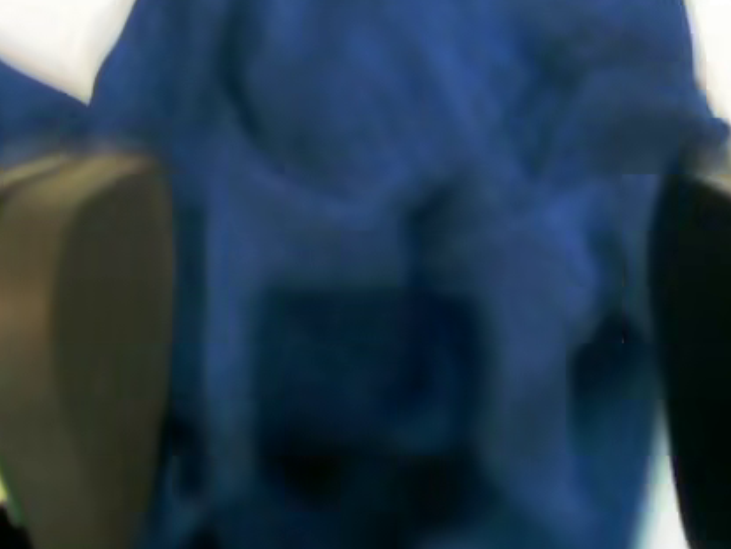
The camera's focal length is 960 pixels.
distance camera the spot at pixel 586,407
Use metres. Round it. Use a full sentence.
From where the picture was taken, the spot at pixel 586,407 is about 0.15 m away.

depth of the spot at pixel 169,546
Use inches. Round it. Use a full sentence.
The spot at pixel 169,546 is at a depth of 6 in.

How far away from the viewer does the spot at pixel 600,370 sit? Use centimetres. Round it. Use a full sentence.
In camera coordinates, the spot at pixel 600,370 has a depth of 15 cm.

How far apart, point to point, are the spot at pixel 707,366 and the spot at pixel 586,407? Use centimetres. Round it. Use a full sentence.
The spot at pixel 707,366 and the spot at pixel 586,407 sit about 6 cm from each other.

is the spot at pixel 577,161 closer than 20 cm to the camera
Yep

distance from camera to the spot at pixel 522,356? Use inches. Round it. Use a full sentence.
The spot at pixel 522,356 appears at a camera distance of 6 in.

